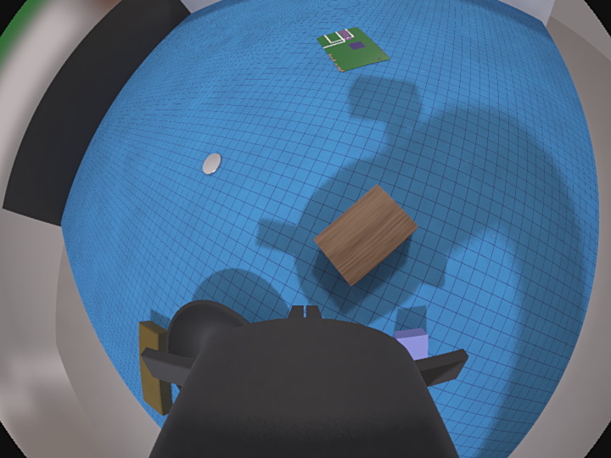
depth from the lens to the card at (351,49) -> About 17.9 cm
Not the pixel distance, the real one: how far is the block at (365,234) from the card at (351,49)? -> About 20.1 cm
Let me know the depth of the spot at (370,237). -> About 11.9 cm
